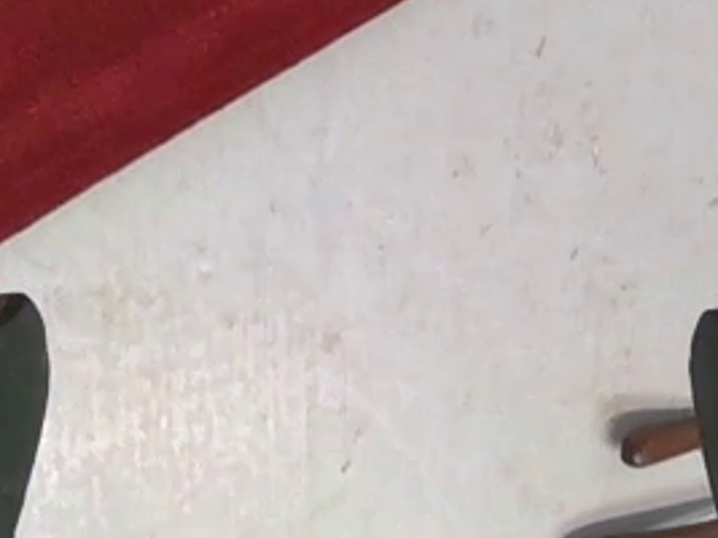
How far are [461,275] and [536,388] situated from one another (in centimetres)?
5.0

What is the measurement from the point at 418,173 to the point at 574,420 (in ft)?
0.34

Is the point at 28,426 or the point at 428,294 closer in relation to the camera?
the point at 28,426

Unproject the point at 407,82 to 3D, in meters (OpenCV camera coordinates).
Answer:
(0.012, -0.047, 0.288)

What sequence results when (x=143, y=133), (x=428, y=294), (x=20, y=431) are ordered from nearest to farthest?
(x=20, y=431)
(x=143, y=133)
(x=428, y=294)

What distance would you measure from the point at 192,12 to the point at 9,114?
4.5cm

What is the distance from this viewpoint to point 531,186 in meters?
0.32

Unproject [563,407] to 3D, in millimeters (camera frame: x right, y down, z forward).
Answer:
(61, 41, 350)

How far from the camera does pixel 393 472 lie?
31.9 centimetres

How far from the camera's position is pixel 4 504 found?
13.8 cm

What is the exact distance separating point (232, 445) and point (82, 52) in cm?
10.6

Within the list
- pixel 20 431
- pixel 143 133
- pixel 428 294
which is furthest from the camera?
pixel 428 294

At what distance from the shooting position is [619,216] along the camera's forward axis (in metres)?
0.34

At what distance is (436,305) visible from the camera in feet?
1.02

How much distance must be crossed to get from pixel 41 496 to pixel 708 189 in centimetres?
22.0

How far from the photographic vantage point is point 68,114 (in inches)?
9.33

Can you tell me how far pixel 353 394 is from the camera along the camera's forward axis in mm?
305

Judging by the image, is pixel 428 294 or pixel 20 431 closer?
pixel 20 431

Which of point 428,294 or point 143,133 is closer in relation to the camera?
point 143,133

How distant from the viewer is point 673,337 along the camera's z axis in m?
0.37

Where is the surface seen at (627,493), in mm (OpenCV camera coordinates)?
(87, 72, 378)

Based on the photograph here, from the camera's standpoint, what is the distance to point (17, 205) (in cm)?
23.7

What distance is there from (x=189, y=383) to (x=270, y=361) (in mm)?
22
